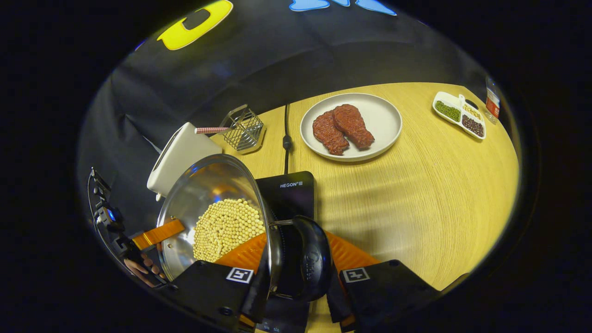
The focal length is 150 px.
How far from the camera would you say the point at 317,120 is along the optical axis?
0.308m

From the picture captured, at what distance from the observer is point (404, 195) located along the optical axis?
0.571ft

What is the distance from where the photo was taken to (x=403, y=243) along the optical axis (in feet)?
0.451

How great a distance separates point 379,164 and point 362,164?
0.098 ft

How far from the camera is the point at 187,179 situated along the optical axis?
207 mm

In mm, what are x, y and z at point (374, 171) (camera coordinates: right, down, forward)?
(124, 2, 217)

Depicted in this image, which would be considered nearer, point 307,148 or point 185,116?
point 307,148

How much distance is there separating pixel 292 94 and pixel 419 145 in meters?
0.403

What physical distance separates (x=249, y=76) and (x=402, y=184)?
505 millimetres

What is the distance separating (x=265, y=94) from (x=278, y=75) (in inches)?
3.47

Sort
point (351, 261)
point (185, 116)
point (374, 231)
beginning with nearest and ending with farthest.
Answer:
point (351, 261) < point (374, 231) < point (185, 116)

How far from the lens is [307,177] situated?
20.3 cm

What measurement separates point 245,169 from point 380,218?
188 mm

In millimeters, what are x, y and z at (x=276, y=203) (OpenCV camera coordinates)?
(-28, 52, 197)

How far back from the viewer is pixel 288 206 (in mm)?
187

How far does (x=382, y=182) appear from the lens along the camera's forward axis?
0.659 feet

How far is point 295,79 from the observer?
0.379 meters

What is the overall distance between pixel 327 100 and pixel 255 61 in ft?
0.854

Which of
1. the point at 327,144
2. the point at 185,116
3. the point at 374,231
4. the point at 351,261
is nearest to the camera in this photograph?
the point at 351,261

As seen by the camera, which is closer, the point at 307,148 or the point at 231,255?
the point at 231,255

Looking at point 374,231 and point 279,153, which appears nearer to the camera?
point 374,231

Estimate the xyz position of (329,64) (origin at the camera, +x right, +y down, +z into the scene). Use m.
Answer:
(0.094, -0.350, 0.322)

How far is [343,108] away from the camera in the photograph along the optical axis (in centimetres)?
28.6
